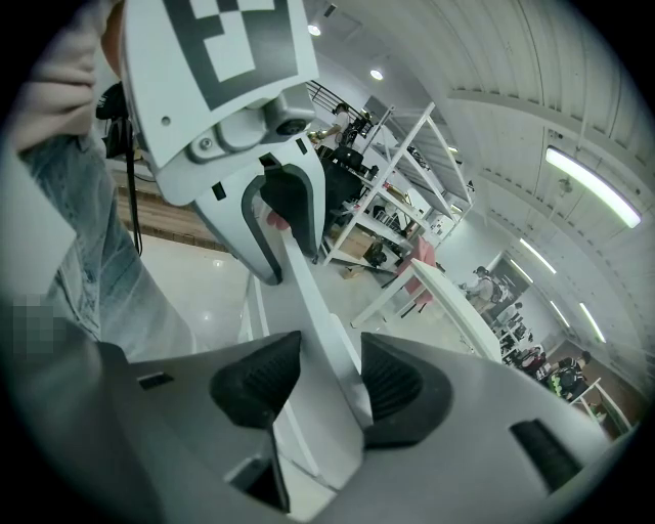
> Need depth of the spot at (393, 311) from the camera.
A. 336 cm
B. 153 cm
C. 1615 cm
D. 736 cm
B. 153 cm
> What's the straight distance from the spot at (293, 227) over to the spot at (397, 293)?
A. 251 cm
B. 127 cm
C. 33 cm
D. 65 cm
A. 251 cm
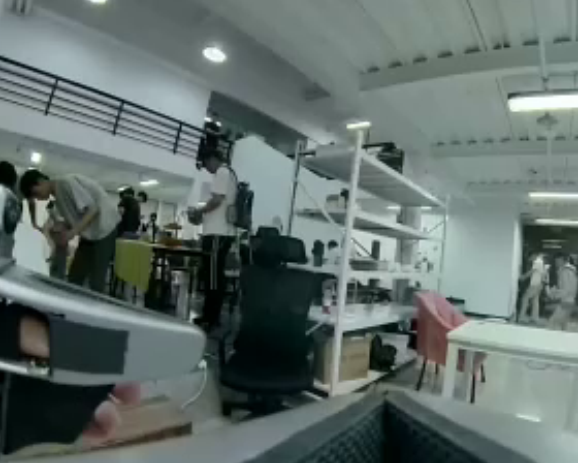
> Need depth of the spot at (327, 313) from the camera.
A. 115 cm
B. 219 cm
C. 60 cm
D. 31 cm
B. 219 cm
> What's the straight distance from the spot at (273, 94) over to the spot at (405, 131)?
A. 539 cm
B. 328 cm
A. 539 cm
